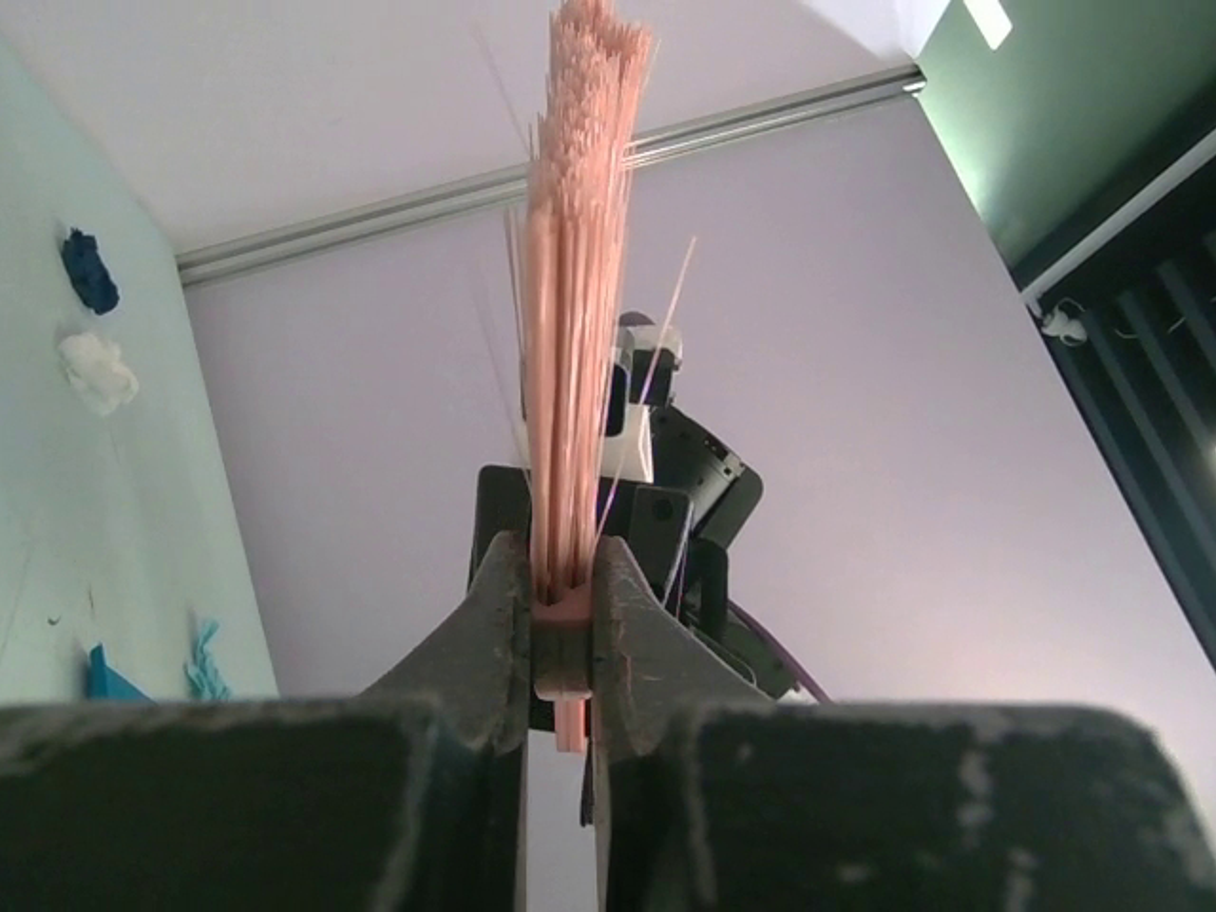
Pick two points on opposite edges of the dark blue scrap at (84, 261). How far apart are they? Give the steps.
Actual span ≈ 6.3 cm
Edge pixels: (71, 230), (105, 313)
Span in the image = √((105 − 71)² + (313 − 230)²) = 90 px
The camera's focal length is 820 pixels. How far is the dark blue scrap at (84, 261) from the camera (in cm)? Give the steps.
Distance from the camera = focal length × actual span ÷ span in the image = 820 × 6.3 ÷ 90 = 57.4 cm
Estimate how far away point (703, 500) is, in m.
0.392
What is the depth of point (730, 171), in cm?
98.7
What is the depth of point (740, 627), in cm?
40.6
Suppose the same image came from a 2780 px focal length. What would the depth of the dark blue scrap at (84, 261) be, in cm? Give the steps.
Distance from the camera = focal length × actual span ÷ span in the image = 2780 × 6.3 ÷ 90 = 194.6 cm
